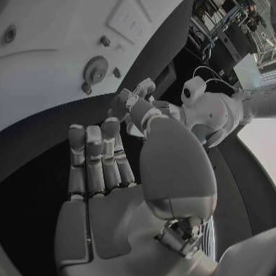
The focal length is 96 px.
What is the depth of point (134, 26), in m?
0.162
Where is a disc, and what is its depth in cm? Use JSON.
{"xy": [97, 68], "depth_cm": 17.4}
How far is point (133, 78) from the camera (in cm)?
40.8
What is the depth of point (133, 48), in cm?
23.2
